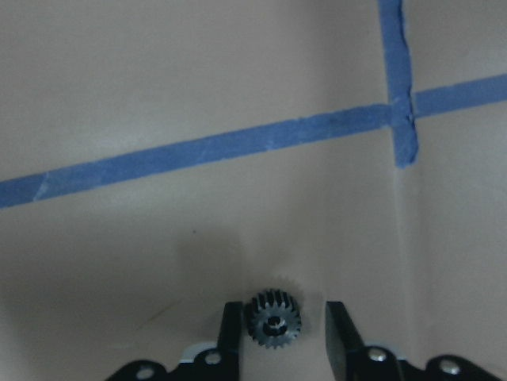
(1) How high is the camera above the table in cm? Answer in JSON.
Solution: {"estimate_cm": 14.1}
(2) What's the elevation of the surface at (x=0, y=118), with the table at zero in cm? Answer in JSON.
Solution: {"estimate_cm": 0.0}
